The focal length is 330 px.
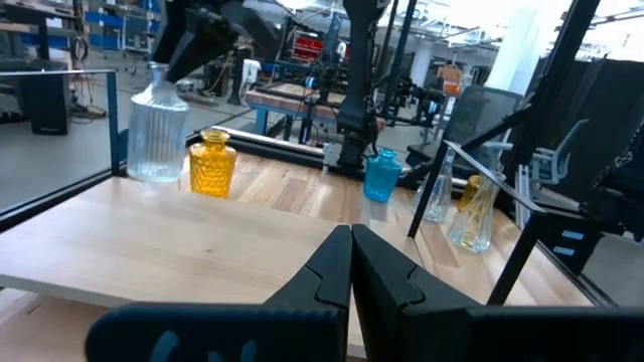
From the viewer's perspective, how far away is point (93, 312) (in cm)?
28.3

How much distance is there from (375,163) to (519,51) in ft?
12.194

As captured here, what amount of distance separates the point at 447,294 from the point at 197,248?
0.304 m

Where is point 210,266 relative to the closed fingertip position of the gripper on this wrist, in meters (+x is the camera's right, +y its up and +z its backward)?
(-0.115, -0.058, -0.192)

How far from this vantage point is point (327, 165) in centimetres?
76.5

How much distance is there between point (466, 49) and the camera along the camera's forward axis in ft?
11.939

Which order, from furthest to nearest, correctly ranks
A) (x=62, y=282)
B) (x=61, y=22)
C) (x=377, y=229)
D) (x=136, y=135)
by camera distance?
(x=61, y=22)
(x=377, y=229)
(x=136, y=135)
(x=62, y=282)

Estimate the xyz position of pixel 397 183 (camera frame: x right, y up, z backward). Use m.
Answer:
(0.175, 0.001, -0.772)

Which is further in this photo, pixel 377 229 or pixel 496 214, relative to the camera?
pixel 496 214

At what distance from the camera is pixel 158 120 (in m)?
0.353

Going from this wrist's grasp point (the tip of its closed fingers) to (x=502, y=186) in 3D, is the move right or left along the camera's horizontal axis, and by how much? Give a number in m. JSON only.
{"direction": "right", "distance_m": 0.126}

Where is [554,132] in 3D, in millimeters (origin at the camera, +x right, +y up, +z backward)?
(2617, 584, -3651)

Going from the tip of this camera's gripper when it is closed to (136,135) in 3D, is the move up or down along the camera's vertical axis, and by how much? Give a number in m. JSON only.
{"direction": "up", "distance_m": 0.073}

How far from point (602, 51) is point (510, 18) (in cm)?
110.8

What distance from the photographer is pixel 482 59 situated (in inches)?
142.89

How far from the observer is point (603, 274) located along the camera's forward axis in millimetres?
2660

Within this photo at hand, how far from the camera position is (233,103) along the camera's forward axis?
4.506m

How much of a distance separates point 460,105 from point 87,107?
384.2cm

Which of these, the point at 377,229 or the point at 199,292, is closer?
the point at 199,292

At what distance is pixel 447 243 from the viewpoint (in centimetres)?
53.8

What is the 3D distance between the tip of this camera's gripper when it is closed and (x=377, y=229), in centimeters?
44.1

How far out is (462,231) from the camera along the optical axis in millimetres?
550

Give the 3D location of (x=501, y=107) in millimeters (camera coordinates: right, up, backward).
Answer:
(1451, 626, -2640)

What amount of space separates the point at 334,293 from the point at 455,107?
132.61 inches

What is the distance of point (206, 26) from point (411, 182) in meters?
0.573

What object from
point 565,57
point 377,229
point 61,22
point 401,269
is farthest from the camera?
point 61,22

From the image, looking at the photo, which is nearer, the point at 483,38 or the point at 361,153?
the point at 361,153
